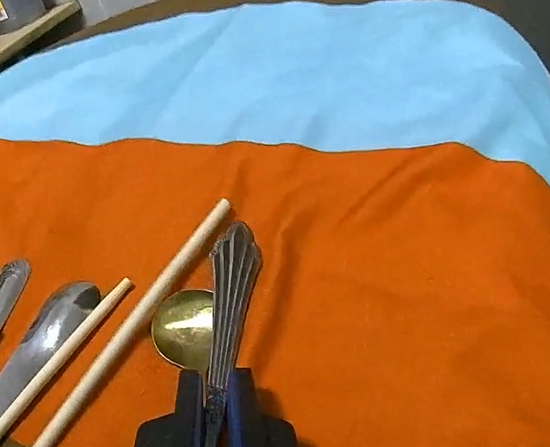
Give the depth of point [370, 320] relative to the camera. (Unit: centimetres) Depth: 13.6 centimetres.
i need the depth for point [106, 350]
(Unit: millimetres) Roughly 135 millimetres from the viewpoint.
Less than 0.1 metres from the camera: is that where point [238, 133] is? nope
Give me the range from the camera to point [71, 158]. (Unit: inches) About 8.9 inches from the camera.
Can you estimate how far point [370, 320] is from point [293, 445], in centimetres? That's roughly 5.9 centimetres.
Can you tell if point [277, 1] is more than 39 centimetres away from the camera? nope
